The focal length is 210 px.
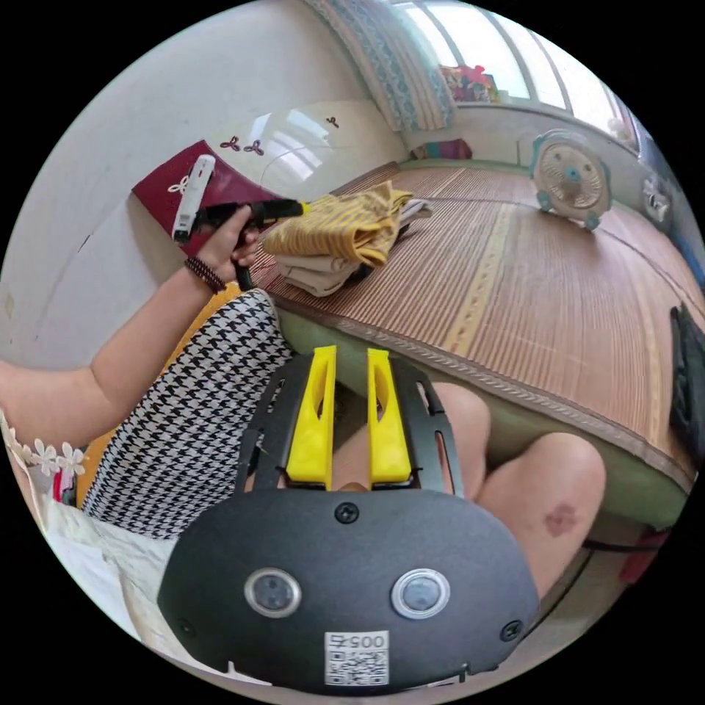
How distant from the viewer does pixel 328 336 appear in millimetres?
457

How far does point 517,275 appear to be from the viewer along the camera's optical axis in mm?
347

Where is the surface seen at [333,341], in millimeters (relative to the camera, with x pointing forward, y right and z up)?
(447, -49, 32)

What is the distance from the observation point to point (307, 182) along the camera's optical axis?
32.27 inches

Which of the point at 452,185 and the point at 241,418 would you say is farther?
the point at 452,185

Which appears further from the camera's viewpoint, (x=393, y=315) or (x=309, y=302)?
(x=309, y=302)

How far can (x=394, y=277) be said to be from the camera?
0.474 meters

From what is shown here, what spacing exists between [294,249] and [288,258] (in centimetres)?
4.3

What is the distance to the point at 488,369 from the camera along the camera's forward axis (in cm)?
27.0

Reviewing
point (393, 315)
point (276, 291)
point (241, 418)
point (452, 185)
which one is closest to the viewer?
point (393, 315)

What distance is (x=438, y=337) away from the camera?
33.4cm

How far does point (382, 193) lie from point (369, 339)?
0.413 metres

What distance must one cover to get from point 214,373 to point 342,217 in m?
0.475

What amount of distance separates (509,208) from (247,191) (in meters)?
1.052

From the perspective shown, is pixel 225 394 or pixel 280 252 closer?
pixel 225 394

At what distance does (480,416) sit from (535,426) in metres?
0.095

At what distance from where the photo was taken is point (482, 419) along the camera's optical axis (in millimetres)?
222

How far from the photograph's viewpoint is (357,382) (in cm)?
42.5

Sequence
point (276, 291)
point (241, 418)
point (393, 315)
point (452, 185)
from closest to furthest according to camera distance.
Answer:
point (393, 315) → point (241, 418) → point (276, 291) → point (452, 185)

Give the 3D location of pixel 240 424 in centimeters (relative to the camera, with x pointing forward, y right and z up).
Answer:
(49.4, -31.4, -18.9)

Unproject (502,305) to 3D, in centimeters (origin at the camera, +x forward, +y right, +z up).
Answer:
(31.6, 27.1, 9.1)

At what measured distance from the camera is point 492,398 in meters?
0.250

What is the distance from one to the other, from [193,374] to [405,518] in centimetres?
49.0
